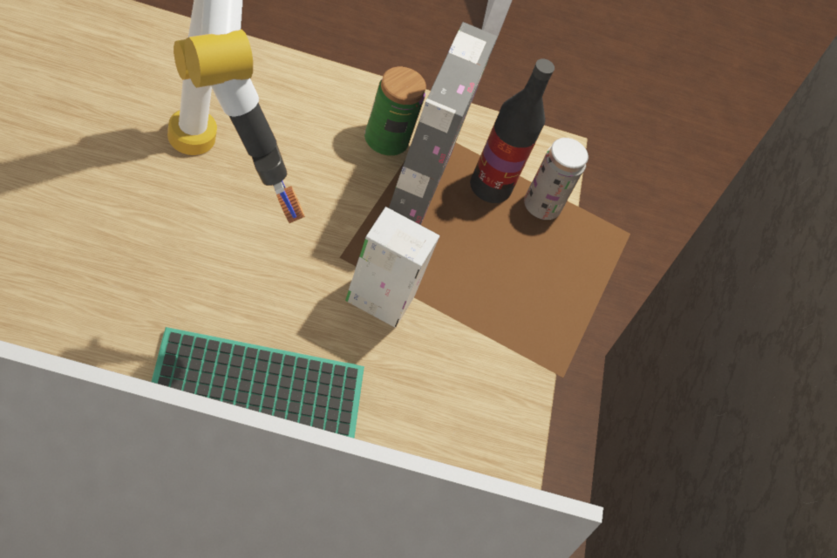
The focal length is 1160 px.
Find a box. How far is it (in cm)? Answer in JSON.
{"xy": [391, 267], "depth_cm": 171.4}
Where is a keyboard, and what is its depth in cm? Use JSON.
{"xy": [262, 379], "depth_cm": 170.0}
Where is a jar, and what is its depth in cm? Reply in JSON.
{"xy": [395, 111], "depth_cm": 191.4}
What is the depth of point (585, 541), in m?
2.44
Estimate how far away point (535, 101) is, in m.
1.83
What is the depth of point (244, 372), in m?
1.70
